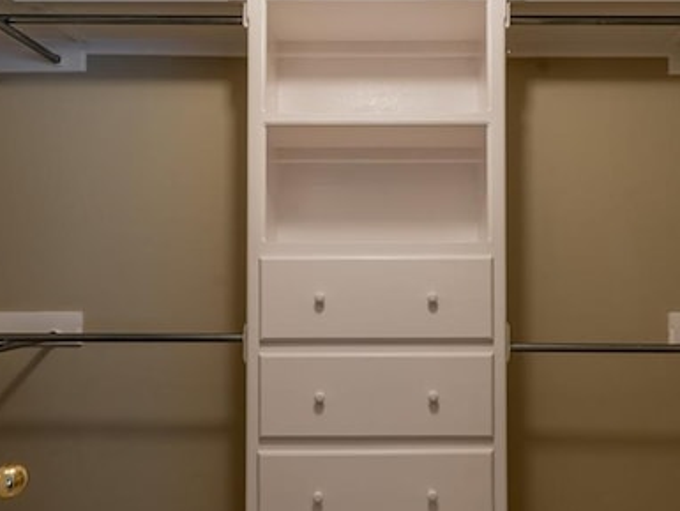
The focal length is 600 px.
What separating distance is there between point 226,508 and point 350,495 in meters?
0.66

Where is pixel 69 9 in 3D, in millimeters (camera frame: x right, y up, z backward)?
(-788, 718, -1879)

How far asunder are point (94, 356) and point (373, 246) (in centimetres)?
110

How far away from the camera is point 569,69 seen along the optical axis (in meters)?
2.02

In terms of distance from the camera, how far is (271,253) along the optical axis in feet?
5.29

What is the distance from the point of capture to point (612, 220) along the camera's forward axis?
1.98m

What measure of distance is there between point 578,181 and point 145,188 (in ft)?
4.78

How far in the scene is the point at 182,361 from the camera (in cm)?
206

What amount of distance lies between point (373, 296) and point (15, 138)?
1389 mm

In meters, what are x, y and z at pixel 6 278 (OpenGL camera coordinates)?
(-1.12, -0.08, -2.11)

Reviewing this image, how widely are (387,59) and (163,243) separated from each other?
3.12ft

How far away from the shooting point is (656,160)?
1.98m

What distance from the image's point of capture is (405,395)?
61.7 inches

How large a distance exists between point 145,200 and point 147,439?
80cm

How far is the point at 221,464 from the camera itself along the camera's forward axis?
2.03 meters

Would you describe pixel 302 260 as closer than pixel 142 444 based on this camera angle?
Yes

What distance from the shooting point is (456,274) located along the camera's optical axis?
1.57 meters

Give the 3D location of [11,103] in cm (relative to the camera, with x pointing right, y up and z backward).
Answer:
(-110, 50, -214)

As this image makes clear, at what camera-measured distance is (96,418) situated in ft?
6.78

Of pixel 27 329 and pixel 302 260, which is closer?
pixel 302 260

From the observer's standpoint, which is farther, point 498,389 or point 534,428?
point 534,428
